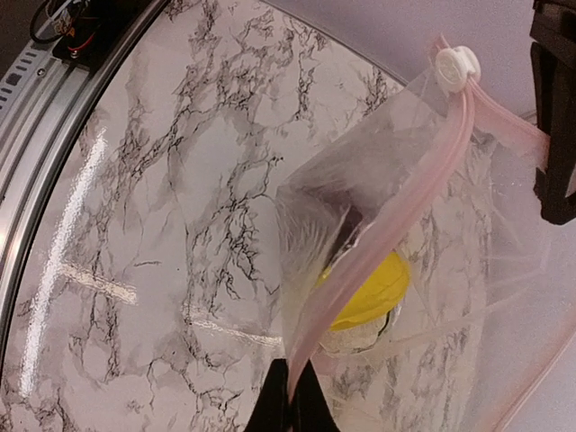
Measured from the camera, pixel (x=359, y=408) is 0.346 m away.
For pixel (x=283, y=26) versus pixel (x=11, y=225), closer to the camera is pixel (x=11, y=225).
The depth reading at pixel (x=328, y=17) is 0.498 m.
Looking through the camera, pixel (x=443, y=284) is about 0.449 m away.
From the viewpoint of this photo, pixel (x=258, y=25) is 0.398 m away.
